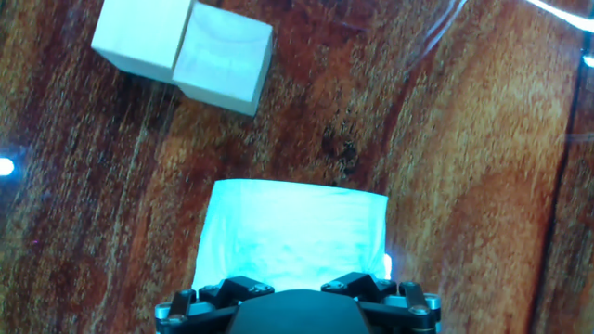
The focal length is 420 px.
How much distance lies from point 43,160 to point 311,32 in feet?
0.836

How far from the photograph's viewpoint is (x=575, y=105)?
386mm

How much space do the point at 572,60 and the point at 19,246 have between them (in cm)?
51.5

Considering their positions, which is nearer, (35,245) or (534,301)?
(35,245)

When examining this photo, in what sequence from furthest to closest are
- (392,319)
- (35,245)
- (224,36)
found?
(35,245) → (224,36) → (392,319)

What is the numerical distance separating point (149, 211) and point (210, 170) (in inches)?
2.41

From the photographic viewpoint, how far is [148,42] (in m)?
0.304

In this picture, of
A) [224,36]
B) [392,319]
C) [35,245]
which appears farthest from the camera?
[35,245]

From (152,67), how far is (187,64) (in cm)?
3.2

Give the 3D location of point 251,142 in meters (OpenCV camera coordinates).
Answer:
(-0.043, -0.027, 0.366)

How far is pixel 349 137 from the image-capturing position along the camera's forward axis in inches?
14.64

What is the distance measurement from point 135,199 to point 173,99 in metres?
0.091

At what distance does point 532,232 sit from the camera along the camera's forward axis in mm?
379

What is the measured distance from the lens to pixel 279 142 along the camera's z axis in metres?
0.368

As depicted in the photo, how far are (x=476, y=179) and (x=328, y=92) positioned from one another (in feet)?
0.507

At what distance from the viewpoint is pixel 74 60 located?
14.19 inches

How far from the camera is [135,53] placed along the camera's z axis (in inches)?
11.94

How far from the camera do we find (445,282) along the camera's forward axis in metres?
0.372

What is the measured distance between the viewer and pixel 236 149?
0.365 meters

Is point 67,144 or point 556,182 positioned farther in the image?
point 556,182

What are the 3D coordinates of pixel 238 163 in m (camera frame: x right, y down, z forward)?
(-0.054, -0.008, 0.364)

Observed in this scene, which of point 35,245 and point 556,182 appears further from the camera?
point 556,182

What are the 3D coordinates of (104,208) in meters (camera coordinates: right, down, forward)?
(-0.166, 0.030, 0.355)
